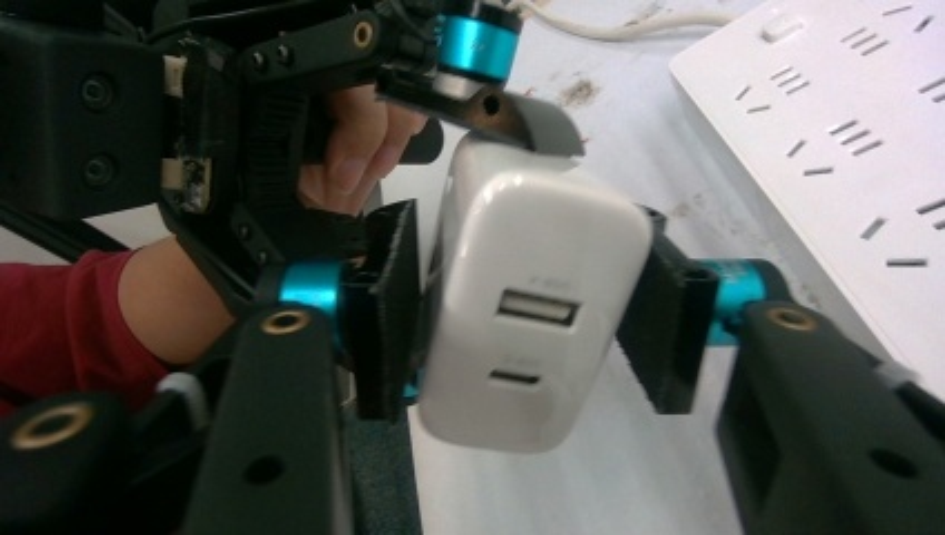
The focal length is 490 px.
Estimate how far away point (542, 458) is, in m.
0.18
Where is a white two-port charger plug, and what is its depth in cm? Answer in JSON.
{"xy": [542, 239], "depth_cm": 8.3}
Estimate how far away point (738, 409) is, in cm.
7.7
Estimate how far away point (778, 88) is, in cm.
18.3
